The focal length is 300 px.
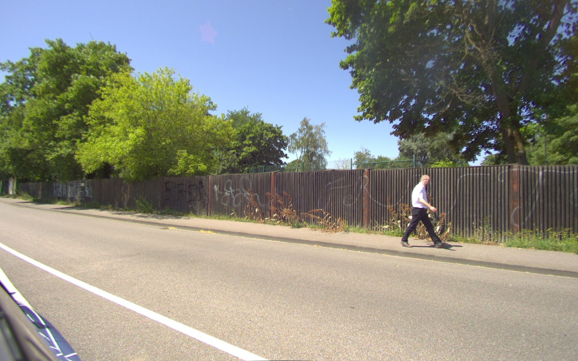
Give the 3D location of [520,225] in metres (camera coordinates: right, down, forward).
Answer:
(6.06, 1.15, 7.73)

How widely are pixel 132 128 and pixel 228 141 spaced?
18.2 feet

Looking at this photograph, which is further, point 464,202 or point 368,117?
point 368,117

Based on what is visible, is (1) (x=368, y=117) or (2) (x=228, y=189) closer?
(2) (x=228, y=189)

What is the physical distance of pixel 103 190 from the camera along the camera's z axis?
21451 mm

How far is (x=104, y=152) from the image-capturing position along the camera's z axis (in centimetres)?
1532

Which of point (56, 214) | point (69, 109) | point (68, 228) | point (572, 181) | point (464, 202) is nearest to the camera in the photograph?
point (572, 181)

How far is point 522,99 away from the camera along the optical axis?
1376cm

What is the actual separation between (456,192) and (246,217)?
8.06 metres

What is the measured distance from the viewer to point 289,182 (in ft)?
39.2

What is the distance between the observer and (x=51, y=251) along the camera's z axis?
7.27 metres

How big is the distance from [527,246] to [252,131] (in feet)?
200

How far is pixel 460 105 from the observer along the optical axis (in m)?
16.3

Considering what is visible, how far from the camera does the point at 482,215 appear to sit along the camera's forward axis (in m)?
8.19

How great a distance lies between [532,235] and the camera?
24.7 ft

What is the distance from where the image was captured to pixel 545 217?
741cm

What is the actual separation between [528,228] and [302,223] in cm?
654

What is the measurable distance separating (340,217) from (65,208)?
21.6 meters

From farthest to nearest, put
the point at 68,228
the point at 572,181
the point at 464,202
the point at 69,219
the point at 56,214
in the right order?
1. the point at 56,214
2. the point at 69,219
3. the point at 68,228
4. the point at 464,202
5. the point at 572,181

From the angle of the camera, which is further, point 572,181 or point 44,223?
point 44,223

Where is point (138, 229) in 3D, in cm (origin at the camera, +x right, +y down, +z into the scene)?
(-578, 192, 1191)

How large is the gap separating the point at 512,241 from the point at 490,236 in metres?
0.48

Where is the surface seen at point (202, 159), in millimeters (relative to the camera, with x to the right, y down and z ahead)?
(-4395, -1021, 16102)
